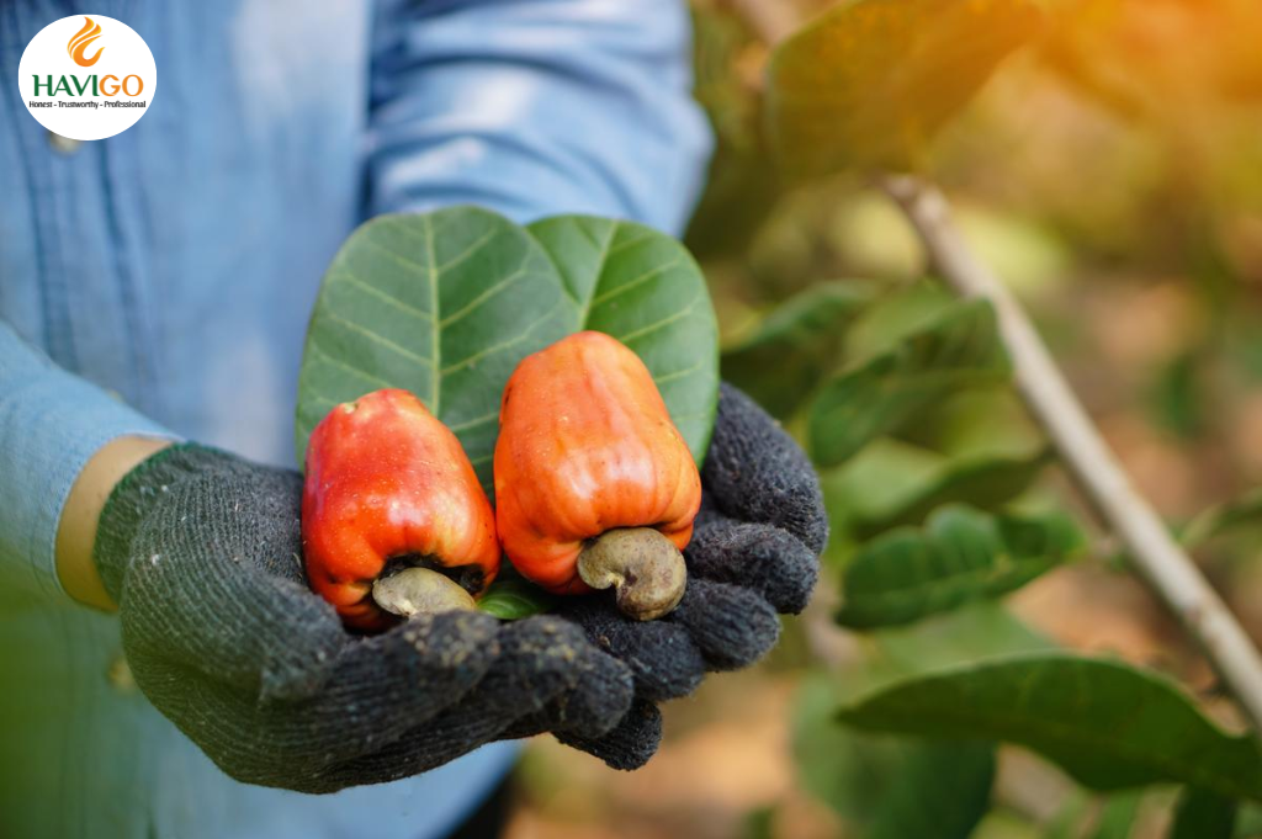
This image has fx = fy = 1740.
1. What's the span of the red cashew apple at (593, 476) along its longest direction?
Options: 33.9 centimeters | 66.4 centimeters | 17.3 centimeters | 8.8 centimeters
8.8 centimeters
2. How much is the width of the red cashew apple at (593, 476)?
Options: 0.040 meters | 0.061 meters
0.061 meters
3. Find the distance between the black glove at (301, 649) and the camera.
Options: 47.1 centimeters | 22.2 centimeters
47.1 centimeters
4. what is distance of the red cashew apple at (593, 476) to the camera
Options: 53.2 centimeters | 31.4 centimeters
53.2 centimeters
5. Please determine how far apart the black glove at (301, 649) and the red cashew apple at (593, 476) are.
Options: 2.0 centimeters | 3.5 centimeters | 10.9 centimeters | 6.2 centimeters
10.9 centimeters
